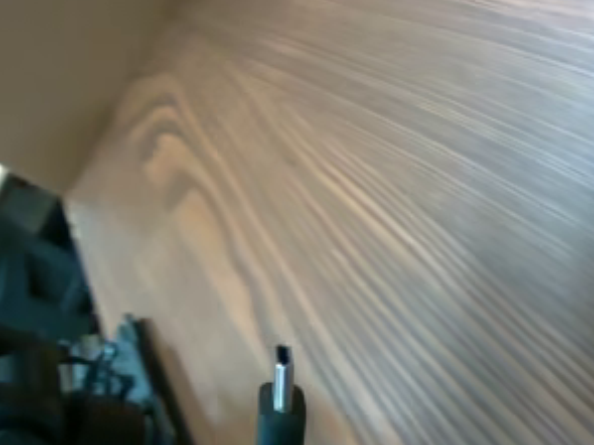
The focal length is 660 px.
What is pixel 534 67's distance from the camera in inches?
14.18

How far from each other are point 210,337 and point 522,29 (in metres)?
0.30

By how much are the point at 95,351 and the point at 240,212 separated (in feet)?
0.65

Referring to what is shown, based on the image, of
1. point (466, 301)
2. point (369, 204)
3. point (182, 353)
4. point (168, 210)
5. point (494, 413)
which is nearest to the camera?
point (494, 413)

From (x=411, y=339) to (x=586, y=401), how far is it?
0.10 metres

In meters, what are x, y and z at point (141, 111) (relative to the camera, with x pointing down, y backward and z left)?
(-0.135, -0.807, 0.191)

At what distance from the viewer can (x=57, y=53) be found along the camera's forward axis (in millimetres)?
821

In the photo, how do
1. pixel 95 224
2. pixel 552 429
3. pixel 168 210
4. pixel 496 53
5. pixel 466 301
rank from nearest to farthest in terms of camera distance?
1. pixel 552 429
2. pixel 466 301
3. pixel 496 53
4. pixel 168 210
5. pixel 95 224

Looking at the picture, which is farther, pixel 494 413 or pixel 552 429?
pixel 494 413

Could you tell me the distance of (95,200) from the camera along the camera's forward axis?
32.14 inches

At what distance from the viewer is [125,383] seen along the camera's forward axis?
0.51 metres

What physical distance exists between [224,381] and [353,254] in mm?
140

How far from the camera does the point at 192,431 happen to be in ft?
1.55

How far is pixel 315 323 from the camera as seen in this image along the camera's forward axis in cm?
41.4

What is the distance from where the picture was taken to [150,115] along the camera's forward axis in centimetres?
77.9

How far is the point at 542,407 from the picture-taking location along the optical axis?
281 millimetres

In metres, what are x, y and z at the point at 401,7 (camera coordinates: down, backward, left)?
(-0.152, -0.473, -0.074)

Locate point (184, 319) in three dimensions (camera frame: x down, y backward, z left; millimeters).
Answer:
(82, -543, 95)

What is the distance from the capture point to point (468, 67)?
15.71 inches

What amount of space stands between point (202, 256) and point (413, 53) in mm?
242

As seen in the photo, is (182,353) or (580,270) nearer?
(580,270)

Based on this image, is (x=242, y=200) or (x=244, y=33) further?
(x=244, y=33)

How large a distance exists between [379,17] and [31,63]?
51.0 cm
